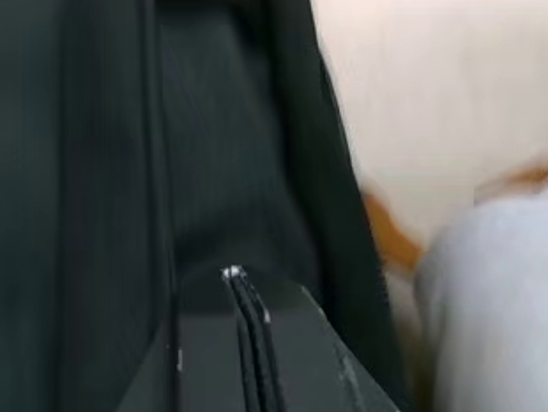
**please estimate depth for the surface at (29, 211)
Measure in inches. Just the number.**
4.4

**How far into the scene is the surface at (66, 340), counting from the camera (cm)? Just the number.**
9.8

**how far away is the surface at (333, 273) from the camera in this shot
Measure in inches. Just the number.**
4.6

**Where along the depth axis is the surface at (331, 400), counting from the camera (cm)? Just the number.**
6.7

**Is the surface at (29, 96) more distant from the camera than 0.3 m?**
no

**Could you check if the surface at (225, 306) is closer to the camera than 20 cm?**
yes

